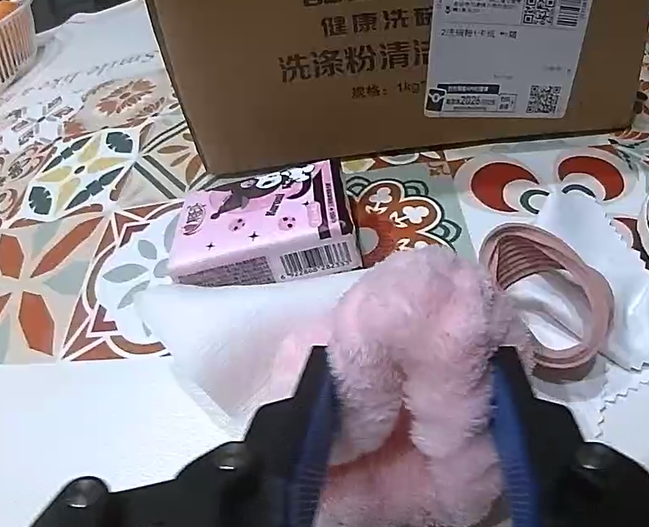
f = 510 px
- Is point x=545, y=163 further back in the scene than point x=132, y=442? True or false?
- true
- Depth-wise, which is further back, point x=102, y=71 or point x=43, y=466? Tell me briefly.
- Looks like point x=102, y=71.
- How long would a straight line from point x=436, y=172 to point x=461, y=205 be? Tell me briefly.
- Somewhere around 2.7 centimeters.
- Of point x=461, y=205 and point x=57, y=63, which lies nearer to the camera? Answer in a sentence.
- Point x=461, y=205 is closer.
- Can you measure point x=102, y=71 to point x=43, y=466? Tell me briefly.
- About 38.4 centimeters.
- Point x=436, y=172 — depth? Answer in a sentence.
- Its depth is about 23.9 centimeters.
